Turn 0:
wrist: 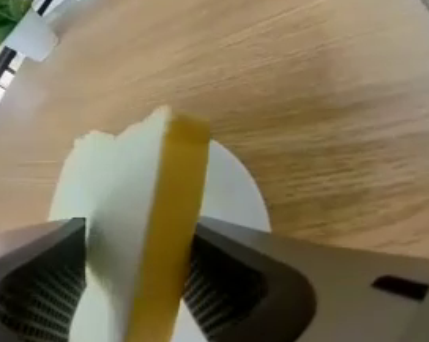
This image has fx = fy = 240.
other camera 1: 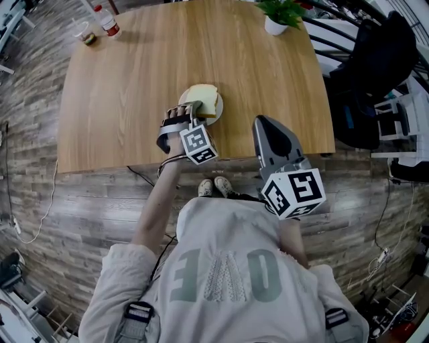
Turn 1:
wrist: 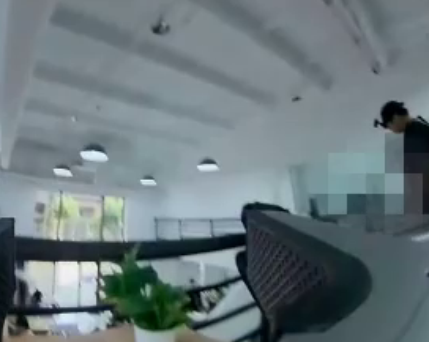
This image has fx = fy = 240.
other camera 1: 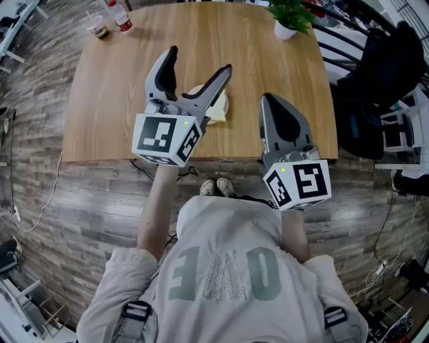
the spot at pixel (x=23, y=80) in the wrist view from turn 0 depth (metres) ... 0.422
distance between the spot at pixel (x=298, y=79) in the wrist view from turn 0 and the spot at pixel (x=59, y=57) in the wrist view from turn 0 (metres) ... 0.442
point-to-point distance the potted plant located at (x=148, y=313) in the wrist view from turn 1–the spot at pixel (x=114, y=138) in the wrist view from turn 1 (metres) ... 7.365
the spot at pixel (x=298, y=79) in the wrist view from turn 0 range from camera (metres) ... 0.157
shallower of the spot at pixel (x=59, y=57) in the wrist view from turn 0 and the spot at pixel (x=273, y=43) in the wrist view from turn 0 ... spot at pixel (x=273, y=43) in the wrist view from turn 0
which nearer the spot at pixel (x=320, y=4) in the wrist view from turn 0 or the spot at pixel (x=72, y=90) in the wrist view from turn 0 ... spot at pixel (x=320, y=4) in the wrist view from turn 0
